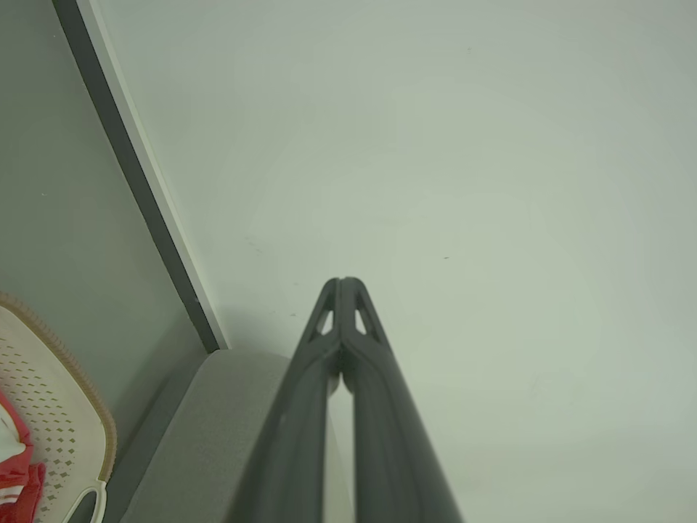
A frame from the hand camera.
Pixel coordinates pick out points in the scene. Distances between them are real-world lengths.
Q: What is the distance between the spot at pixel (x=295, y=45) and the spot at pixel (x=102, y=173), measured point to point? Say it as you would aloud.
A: Four hundred six millimetres
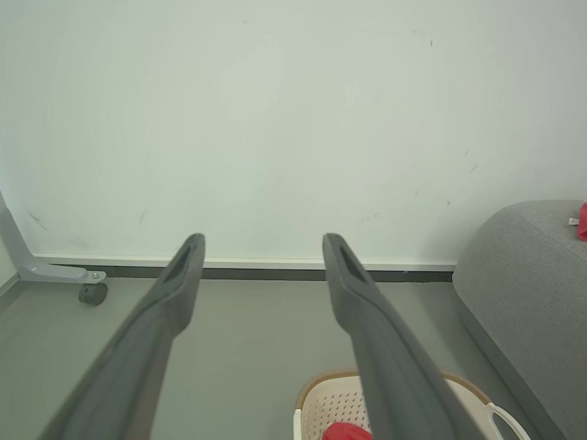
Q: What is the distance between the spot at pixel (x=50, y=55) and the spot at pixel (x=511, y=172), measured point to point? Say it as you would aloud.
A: One thousand nineteen millimetres
